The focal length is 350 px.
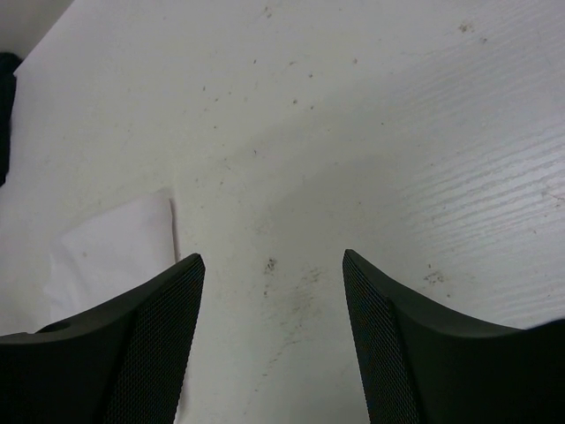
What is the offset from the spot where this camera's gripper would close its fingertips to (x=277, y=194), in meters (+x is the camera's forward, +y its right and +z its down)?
(0.078, 0.001, -0.033)

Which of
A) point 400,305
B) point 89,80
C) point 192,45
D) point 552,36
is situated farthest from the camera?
point 89,80

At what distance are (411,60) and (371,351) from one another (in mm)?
161

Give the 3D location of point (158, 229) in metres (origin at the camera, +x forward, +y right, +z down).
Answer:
(0.286, -0.104, 0.012)

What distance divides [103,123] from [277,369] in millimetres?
309

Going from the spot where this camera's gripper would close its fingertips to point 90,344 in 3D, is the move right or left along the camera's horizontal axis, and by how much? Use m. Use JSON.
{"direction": "left", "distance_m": 0.031}

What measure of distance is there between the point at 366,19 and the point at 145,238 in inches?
9.21

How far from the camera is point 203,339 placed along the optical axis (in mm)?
242

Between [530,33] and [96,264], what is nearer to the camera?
[530,33]

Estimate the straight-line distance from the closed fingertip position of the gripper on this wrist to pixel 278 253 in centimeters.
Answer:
7.1

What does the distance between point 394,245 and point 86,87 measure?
39.7 centimetres

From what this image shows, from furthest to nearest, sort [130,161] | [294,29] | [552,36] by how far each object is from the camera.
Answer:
1. [130,161]
2. [294,29]
3. [552,36]

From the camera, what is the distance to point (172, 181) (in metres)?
0.286

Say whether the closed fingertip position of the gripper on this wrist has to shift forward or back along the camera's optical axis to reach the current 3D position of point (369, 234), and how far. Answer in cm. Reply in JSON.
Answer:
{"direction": "forward", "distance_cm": 4.1}

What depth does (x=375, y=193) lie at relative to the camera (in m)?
0.191

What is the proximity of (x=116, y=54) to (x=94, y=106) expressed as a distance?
0.200 ft

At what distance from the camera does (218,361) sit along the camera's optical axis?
0.761ft

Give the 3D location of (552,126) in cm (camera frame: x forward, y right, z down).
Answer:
(15.2, 11.9, -3.9)

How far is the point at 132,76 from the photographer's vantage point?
1.137 ft

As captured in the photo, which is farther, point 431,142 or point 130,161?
point 130,161

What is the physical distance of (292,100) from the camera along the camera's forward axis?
0.233m

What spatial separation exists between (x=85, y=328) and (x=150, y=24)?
358mm

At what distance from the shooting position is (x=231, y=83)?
267 mm

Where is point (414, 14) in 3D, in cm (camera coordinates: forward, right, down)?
(19.5, 7.4, -11.4)

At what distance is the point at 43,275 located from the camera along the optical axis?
1.257ft

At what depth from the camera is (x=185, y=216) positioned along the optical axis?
271mm

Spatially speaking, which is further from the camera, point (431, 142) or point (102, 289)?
point (102, 289)
